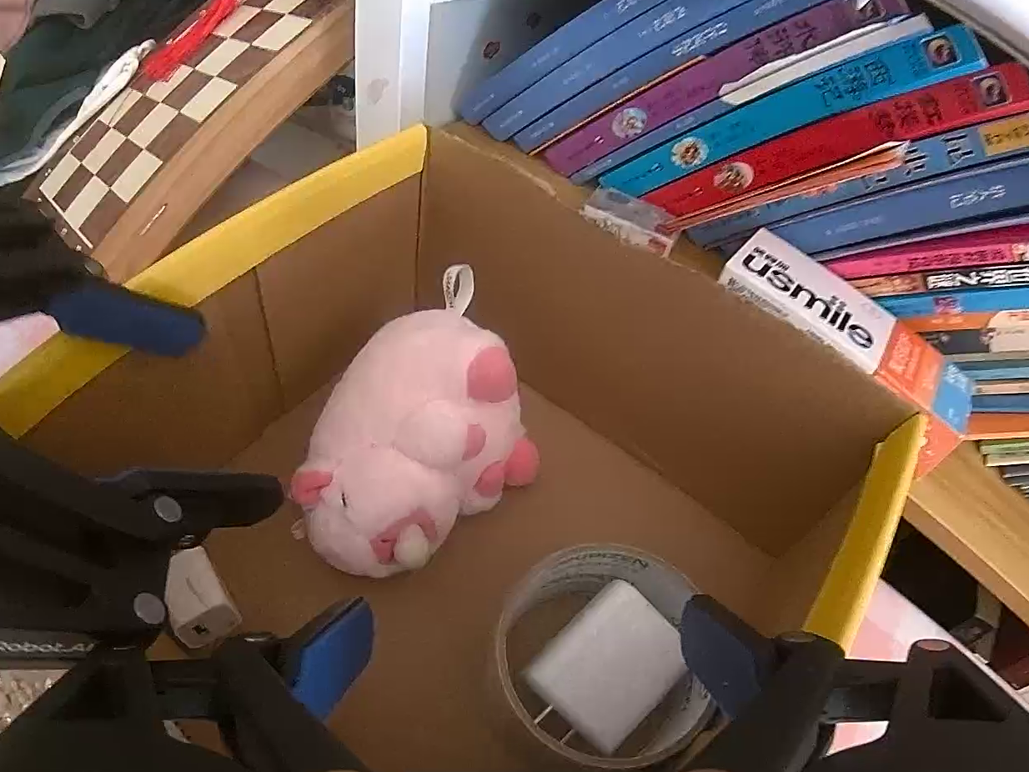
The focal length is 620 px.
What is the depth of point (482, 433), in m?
0.230
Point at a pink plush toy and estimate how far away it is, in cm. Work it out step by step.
Position in the image: (417, 442)
Edges: (307, 520), (511, 362)
Span in pixels = √((511 - 307)² + (520 - 362)²) = 258 px
Actual span ≈ 9.5 cm
Distance = focal length · actual span / span in pixels = 620 · 9.5 / 258 = 22.8 cm
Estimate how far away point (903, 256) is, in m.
0.261
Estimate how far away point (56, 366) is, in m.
0.157
